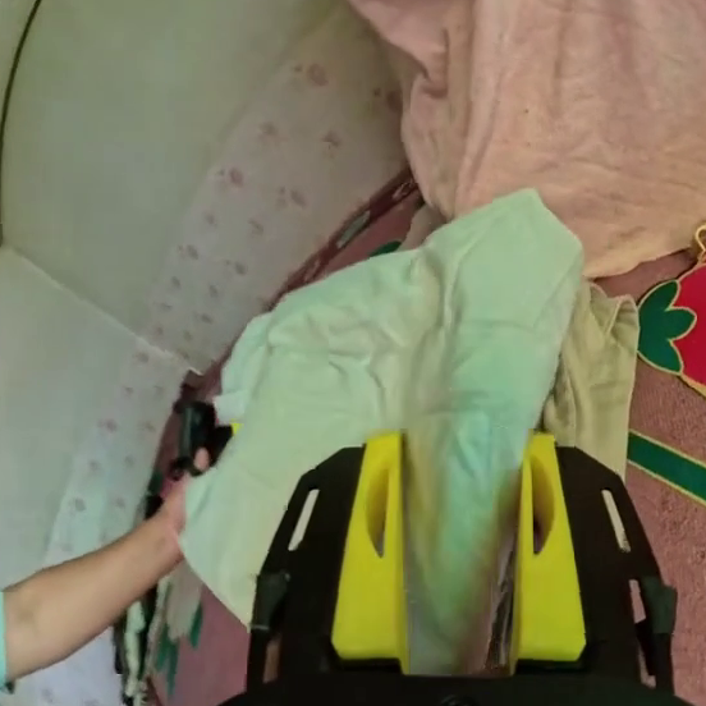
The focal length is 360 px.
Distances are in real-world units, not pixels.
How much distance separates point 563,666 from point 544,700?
1.4 cm

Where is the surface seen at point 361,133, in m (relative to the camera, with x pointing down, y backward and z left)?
(-0.803, -1.248, 0.014)

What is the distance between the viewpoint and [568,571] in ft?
0.180

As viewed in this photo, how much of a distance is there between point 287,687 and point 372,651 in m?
0.017

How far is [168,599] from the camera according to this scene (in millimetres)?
733

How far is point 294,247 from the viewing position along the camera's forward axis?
66.01 inches

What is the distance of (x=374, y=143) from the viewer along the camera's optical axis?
126.4 centimetres

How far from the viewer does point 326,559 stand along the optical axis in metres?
0.072

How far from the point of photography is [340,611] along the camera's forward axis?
0.194ft

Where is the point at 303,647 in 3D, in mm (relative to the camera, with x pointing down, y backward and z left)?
(53, -53, 13)

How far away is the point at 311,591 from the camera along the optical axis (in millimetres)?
65

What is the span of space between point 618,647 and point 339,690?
0.051 m

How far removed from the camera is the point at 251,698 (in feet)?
0.134

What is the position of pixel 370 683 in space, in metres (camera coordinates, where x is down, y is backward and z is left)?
(0.049, -0.040, 0.001)

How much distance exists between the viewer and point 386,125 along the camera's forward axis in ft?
3.953
